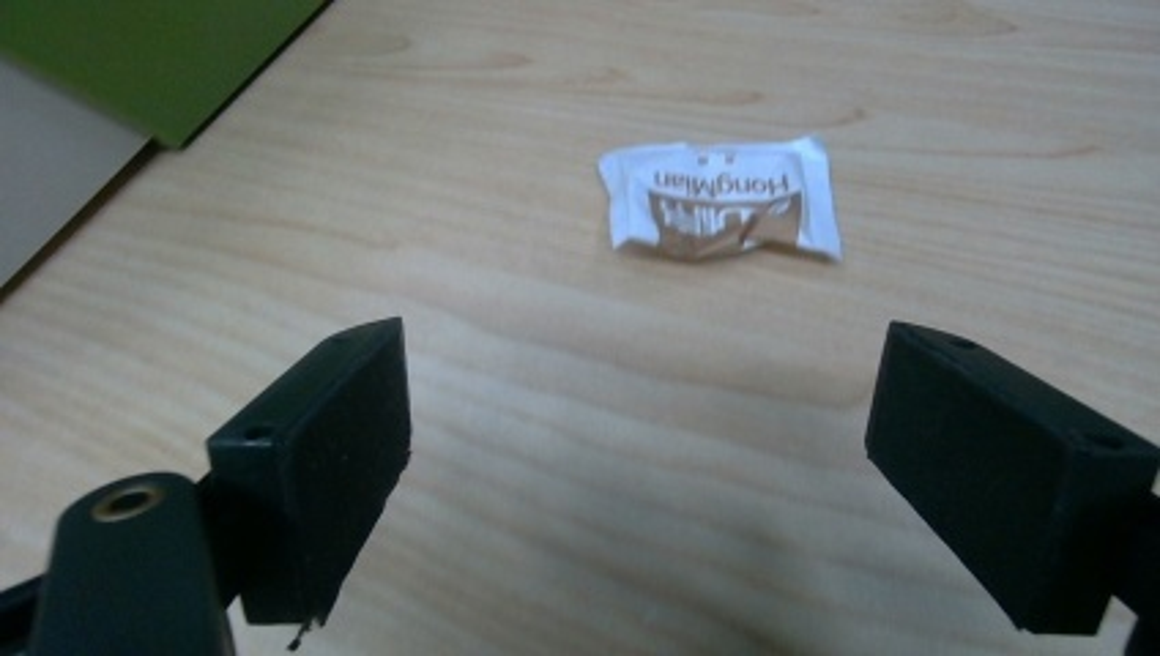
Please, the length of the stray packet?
The object referred to as the stray packet is roughly 6.2cm long.
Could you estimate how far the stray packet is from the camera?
The estimated depth of the stray packet from the camera is 16.4cm.
